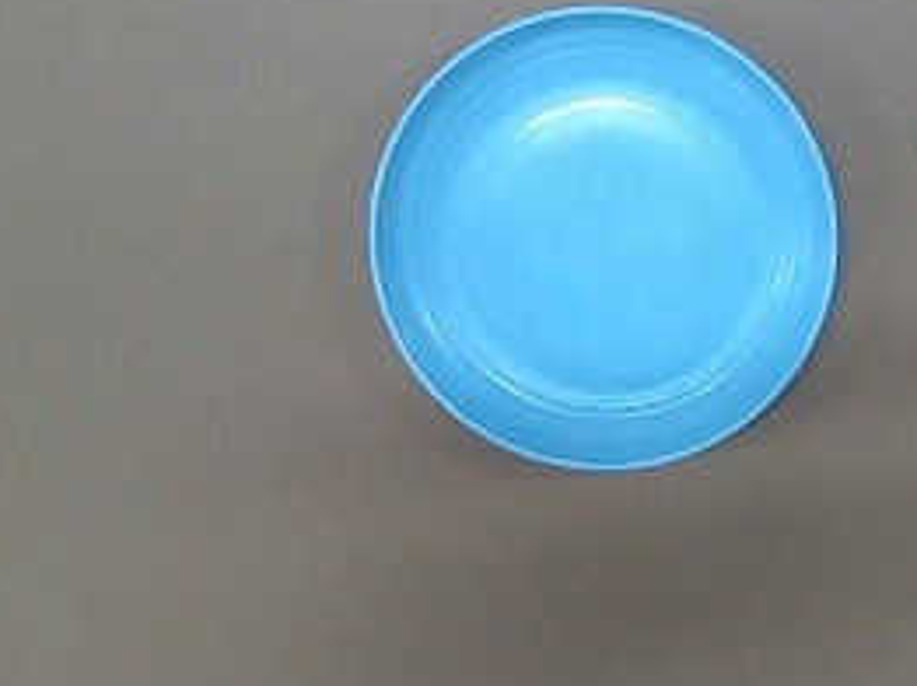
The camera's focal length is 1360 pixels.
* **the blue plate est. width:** 7.7 in.
